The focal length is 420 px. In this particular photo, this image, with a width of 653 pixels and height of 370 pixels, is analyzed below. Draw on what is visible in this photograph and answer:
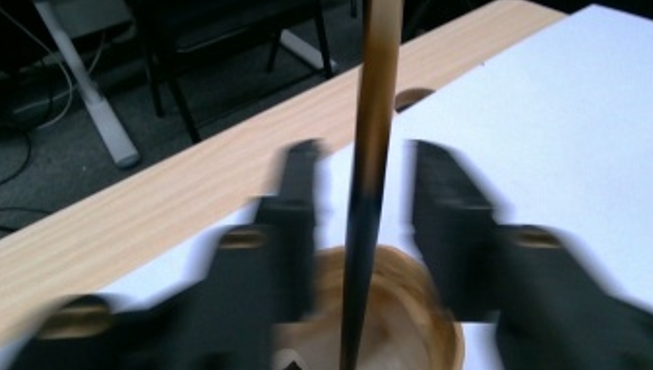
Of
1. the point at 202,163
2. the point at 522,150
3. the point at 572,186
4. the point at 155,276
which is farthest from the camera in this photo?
the point at 202,163

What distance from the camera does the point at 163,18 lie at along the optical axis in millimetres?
971

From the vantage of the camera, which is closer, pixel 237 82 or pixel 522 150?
pixel 522 150

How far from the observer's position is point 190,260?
24.9 cm

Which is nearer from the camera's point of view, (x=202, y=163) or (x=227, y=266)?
(x=227, y=266)

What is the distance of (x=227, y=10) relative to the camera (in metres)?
0.99

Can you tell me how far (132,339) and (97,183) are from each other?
1306 mm

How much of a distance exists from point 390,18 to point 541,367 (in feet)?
0.20

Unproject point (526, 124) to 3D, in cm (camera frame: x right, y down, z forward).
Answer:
(15.2, -4.6, 31.4)

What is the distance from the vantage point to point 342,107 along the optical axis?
37.3 centimetres

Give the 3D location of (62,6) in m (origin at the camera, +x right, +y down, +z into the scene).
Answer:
(-0.768, -0.520, 1.217)

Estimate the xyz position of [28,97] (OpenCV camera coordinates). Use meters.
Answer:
(-1.070, -0.314, 1.508)

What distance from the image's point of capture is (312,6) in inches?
41.30

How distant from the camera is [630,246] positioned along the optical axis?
0.776ft

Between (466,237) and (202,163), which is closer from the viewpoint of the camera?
(466,237)

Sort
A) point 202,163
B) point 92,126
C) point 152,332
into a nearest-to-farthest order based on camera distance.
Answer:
point 152,332, point 202,163, point 92,126

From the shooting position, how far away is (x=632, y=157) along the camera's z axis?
28.3 centimetres

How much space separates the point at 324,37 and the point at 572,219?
0.98m

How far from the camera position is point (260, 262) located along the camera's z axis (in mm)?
69

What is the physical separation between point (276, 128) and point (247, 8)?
0.76 meters

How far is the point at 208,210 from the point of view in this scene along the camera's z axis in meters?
0.29

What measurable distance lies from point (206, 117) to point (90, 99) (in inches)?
15.66

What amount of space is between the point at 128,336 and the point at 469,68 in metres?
0.40
